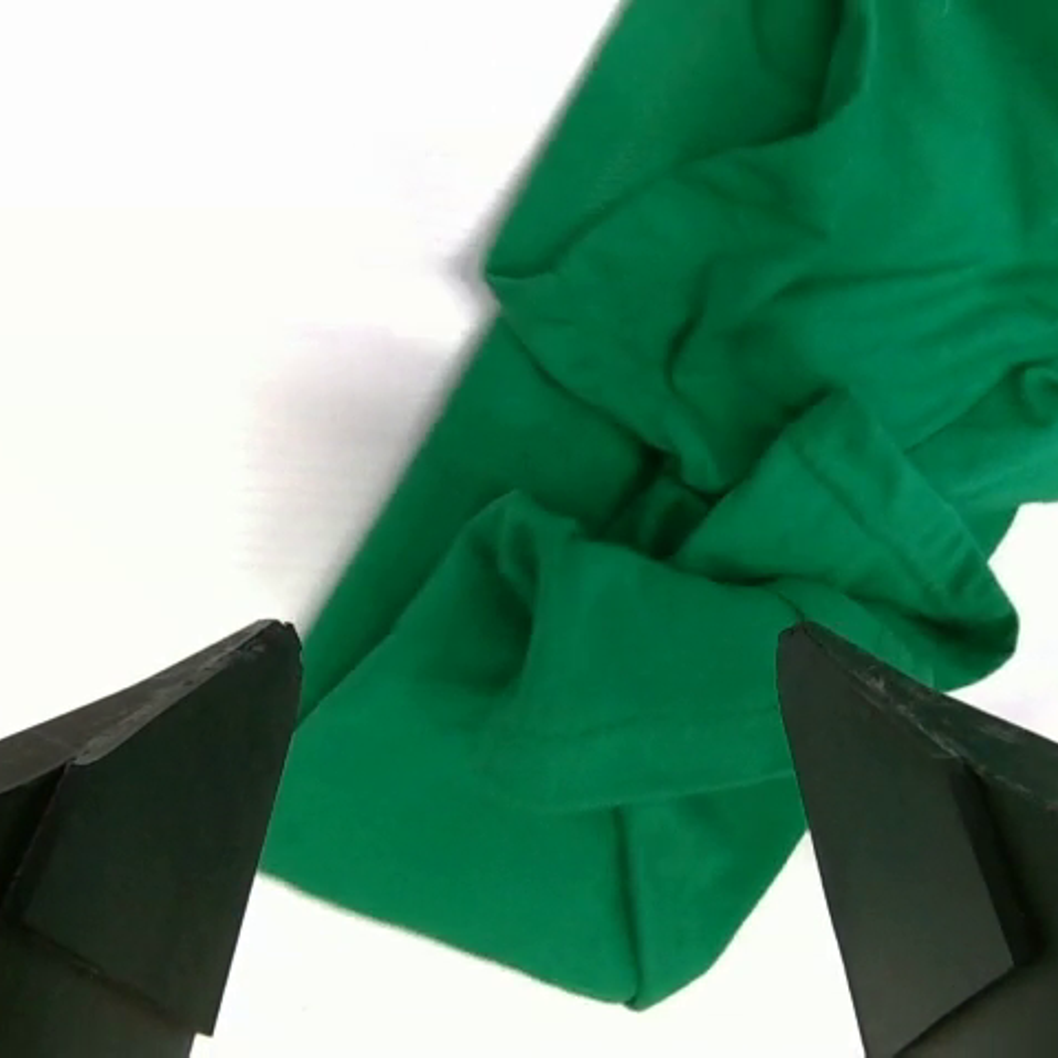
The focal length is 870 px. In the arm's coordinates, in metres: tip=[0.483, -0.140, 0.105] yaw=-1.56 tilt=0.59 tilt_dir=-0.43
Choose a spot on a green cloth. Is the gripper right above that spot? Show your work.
Green cloth: pixel (854, 276)
Spot straight below the gripper: (460, 491)
Offset right in the picture ≈ 0.102 m
Offset up in the picture ≈ 0.052 m
Picture right, in the arm's axes = (cos(yaw), sin(yaw)) = (cos(-1.56), sin(-1.56)) = (0.011, -1.000)
Picture up, in the arm's axes = (-sin(yaw), cos(yaw)) = (1.000, 0.011)
Move = offset right * picture right + offset up * picture up = 0.102 * (0.011, -1.000) + 0.052 * (1.000, 0.011) = (0.053, -0.101) m
Target = tip + move = (0.483, -0.140) + (0.053, -0.101) = (0.536, -0.241) m
Distance to move = sqrt(0.053^2 + (-0.101)^2) = 0.114 m
Lined up (within 0.02 m)? 0.114 >= 0.02, so no
